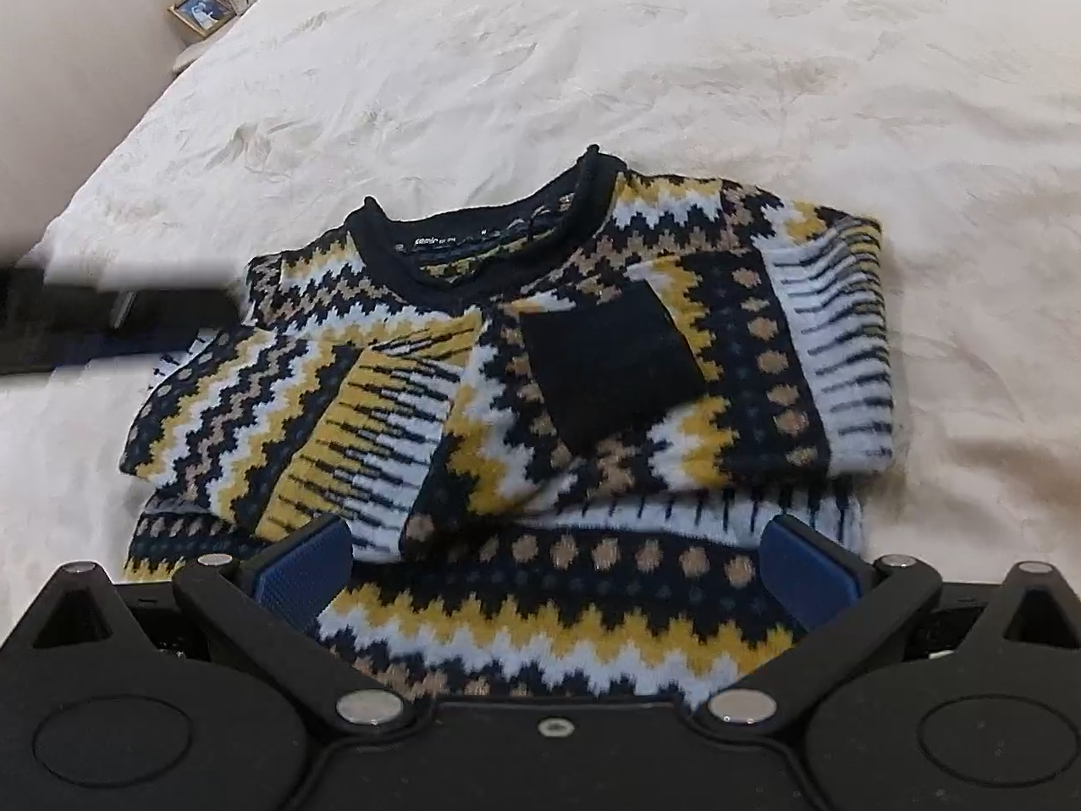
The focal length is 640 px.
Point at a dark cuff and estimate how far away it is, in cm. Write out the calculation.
Pixel: (608, 364)
Endpoints: (540, 389), (678, 330)
Size in the image = √((678 − 540)² + (389 − 330)²) = 150 px
True size ≈ 6.4 cm
Distance from the camera = focal length × true size / size in the image = 640 × 6.4 / 150 = 27.3 cm
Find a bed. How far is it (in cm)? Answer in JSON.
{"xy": [722, 34], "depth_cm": 40.3}
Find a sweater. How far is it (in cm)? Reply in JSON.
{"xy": [519, 381], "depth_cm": 26.4}
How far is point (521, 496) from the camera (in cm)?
23.9
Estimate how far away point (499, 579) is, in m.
0.23
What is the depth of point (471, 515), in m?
0.24
